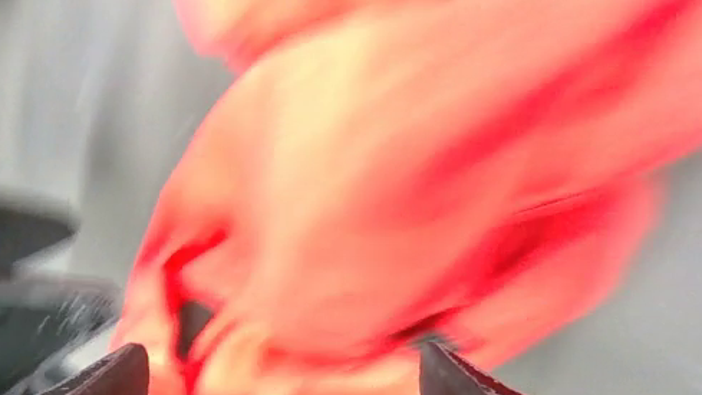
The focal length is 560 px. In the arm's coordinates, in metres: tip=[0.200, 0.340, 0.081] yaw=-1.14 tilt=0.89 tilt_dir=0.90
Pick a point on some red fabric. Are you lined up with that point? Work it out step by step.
Red fabric: at (429, 151)
Going straight down, the gripper lands at: (343, 328)
Error right in the picture ~ 0.031 m
Error up in the picture ~ 0.053 m
Picture right, in the arm's axes = (cos(yaw), sin(yaw)) = (cos(-1.14), sin(-1.14)) = (0.418, -0.909)
Picture up, in the arm's axes = (-sin(yaw), cos(yaw)) = (0.909, 0.418)
Move = error right * picture right + error up * picture up = 0.031 * (0.418, -0.909) + 0.053 * (0.909, 0.418) = (0.061, -0.006) m
Goal = tip + move = (0.200, 0.340) + (0.061, -0.006) = (0.261, 0.334) m
Length of the move = sqrt(0.061**2 + (-0.006)**2) = 0.061 m
Lined up (within 0.02 m)? 0.061 >= 0.02, so no
